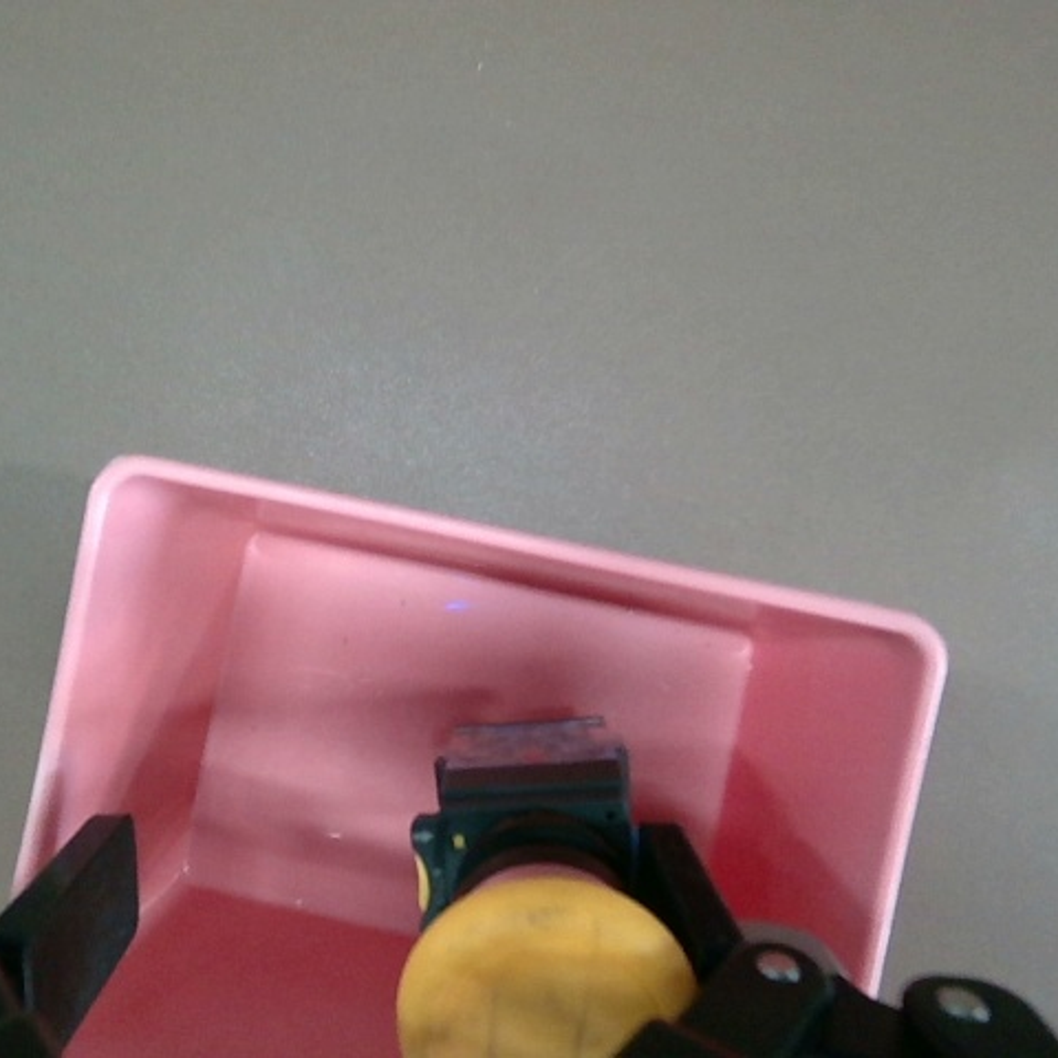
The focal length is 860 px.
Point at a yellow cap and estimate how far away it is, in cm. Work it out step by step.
Position in the image: (536, 968)
Endpoints: (406, 967), (688, 967)
Size in pixels = 688 - 406 = 282 px
Physical size ~ 3.8 cm
Depth = focal length * physical size / size in pixels = 860 * 3.8 / 282 = 11.6 cm
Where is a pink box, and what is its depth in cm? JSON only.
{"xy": [281, 649], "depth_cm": 21.0}
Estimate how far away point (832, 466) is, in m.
0.206
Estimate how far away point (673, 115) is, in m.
0.209
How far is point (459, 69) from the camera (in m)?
0.211
